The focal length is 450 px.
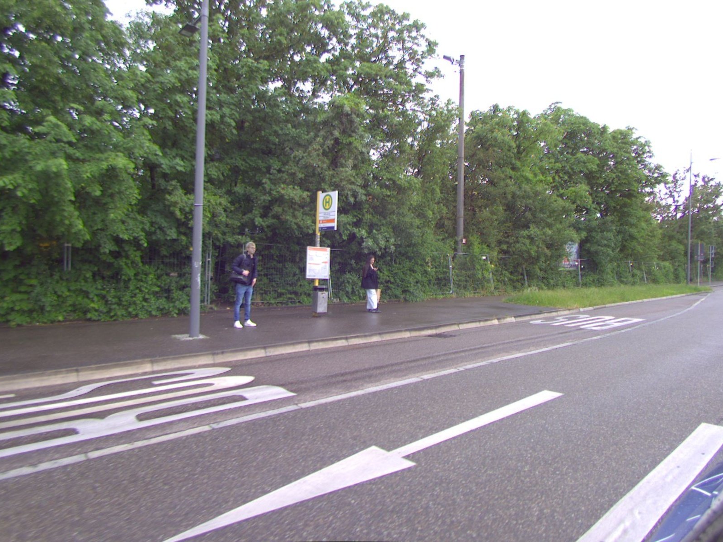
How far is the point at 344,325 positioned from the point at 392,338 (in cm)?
115

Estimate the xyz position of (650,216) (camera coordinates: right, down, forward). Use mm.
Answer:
(25328, -4646, 40223)

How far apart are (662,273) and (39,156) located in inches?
1838

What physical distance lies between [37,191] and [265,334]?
489 cm

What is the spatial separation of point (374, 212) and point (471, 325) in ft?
21.6

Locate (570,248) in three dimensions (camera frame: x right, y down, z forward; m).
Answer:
(13.34, -1.38, 29.14)

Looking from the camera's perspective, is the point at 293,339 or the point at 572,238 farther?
the point at 572,238

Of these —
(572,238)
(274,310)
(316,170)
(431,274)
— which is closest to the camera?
(274,310)

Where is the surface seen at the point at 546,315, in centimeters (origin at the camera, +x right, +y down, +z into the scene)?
(626, 145, 1548)

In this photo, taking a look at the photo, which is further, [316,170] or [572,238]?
[572,238]

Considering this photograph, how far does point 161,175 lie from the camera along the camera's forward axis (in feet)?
43.2

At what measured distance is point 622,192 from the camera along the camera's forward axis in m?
40.6

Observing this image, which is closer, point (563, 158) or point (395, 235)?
point (395, 235)

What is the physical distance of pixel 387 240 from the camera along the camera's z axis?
58.6 ft

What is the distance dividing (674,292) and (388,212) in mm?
19753

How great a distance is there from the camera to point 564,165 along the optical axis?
3199 centimetres

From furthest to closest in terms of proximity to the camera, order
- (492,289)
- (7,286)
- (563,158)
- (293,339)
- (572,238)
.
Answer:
(563,158) > (572,238) > (492,289) > (7,286) > (293,339)

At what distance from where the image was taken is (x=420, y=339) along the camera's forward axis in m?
9.94

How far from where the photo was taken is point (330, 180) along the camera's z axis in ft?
48.1

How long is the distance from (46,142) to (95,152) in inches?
53.1

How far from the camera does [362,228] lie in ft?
53.5

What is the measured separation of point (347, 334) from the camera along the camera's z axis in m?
9.59

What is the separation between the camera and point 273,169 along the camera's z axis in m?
15.9
